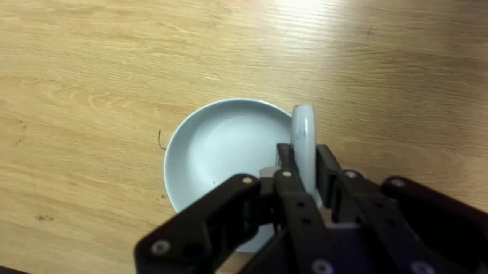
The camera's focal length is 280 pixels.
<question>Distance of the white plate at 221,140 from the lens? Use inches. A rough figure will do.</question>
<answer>approx. 14 inches</answer>
